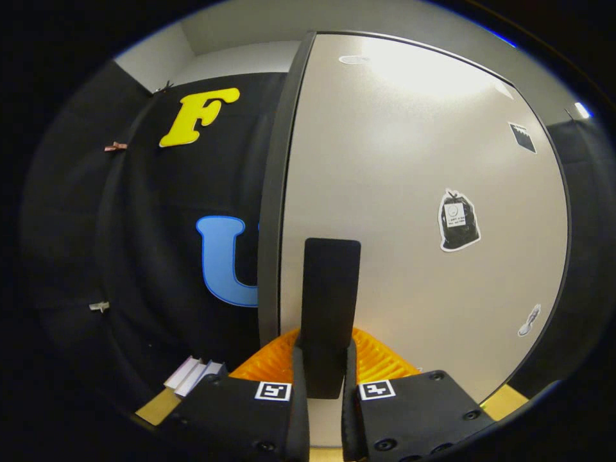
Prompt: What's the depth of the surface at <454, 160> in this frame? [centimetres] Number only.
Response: 14.2

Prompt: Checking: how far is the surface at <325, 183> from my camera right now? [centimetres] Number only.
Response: 14.3

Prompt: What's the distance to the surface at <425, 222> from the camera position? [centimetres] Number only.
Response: 14.0

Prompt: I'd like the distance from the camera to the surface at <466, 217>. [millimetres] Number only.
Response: 140

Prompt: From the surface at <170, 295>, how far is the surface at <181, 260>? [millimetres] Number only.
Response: 142

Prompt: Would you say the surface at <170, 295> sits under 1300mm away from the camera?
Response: Yep.

